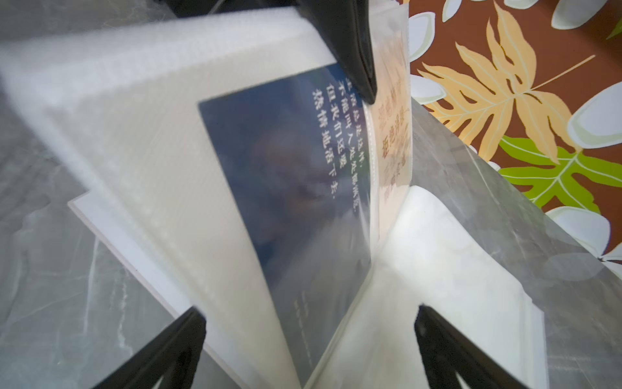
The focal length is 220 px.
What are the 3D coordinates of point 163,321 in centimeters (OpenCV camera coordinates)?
(-9.3, 7.5, 13.8)

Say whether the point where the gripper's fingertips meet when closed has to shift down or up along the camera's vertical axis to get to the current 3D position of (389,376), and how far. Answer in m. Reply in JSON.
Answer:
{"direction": "down", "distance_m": 0.078}

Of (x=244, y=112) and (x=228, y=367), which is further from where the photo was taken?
(x=228, y=367)

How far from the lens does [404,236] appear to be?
0.233m

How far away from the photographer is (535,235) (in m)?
0.338

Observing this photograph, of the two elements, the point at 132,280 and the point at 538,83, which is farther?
the point at 538,83

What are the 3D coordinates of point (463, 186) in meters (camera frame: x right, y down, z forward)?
(0.235, -0.010, 0.332)

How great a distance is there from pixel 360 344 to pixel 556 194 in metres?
0.466

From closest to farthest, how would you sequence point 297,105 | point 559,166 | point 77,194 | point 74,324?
point 297,105 → point 74,324 → point 77,194 → point 559,166

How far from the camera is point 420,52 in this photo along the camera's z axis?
1.324 ft

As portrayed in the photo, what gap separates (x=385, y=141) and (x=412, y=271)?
5.06 inches

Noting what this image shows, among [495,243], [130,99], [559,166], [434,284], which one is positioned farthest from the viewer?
[559,166]

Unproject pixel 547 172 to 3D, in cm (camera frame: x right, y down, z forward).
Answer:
(41.4, -3.4, 37.9)

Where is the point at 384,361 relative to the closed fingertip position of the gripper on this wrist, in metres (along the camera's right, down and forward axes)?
(0.057, 0.070, 0.073)

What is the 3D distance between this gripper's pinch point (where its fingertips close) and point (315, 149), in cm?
6.9

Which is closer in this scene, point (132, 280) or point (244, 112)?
point (244, 112)

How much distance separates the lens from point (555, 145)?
1.165 feet

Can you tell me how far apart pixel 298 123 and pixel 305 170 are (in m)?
0.019

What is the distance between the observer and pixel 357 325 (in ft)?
0.571

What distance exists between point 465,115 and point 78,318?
55.1 centimetres

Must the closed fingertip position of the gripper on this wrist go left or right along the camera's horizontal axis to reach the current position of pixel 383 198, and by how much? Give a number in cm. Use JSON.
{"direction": "right", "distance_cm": 6.1}

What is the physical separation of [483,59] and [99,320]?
0.544 metres

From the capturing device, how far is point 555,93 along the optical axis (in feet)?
1.076

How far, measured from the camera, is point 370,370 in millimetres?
162

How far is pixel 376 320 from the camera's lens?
0.593ft

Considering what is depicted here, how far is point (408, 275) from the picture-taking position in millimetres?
211

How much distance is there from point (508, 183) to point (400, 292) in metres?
0.343
